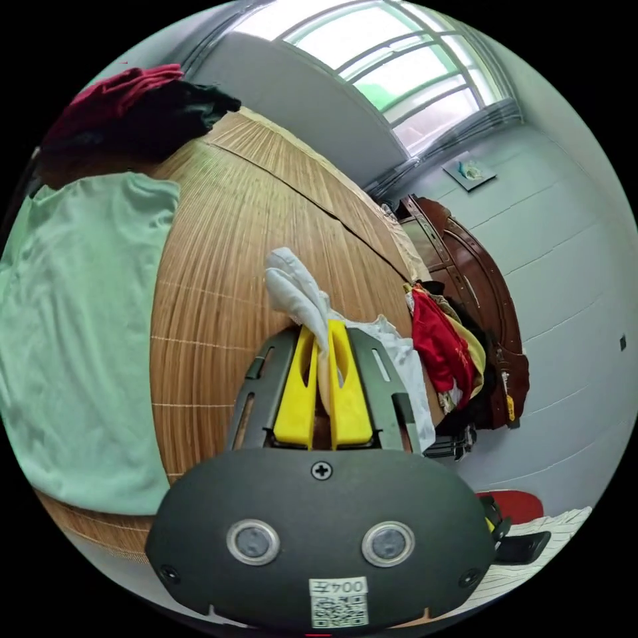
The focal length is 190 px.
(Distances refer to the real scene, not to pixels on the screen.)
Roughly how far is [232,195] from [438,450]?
185.4 centimetres

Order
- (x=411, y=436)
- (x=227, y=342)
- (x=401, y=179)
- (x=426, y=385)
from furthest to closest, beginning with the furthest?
(x=401, y=179) → (x=426, y=385) → (x=227, y=342) → (x=411, y=436)

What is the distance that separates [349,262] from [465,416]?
3.761 feet

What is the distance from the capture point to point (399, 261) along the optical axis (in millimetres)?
1219

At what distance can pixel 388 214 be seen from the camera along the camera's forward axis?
1.823m

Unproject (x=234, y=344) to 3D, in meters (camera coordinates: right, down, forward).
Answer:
(-0.123, 0.028, 0.252)

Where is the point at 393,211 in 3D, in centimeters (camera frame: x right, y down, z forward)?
(90.1, -141.2, 199.5)

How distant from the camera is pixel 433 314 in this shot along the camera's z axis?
2.685ft

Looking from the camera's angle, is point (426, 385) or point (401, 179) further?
point (401, 179)

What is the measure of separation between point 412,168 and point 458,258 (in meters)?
1.523

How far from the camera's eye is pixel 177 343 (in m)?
0.195

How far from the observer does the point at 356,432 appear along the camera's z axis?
6.2 cm

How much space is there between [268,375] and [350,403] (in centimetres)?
3.8

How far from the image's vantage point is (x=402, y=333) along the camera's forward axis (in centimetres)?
72.3

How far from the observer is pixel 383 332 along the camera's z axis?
57.0cm

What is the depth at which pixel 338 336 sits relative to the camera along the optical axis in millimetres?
109

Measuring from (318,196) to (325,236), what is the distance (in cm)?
27.5

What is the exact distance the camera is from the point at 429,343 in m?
0.761

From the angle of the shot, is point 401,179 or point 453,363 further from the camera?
point 401,179

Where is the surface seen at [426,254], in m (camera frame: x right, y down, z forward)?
(1.093, -0.729, 1.676)

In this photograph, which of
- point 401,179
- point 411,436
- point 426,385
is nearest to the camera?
point 411,436

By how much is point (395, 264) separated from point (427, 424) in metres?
0.901

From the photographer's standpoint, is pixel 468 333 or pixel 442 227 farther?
pixel 442 227
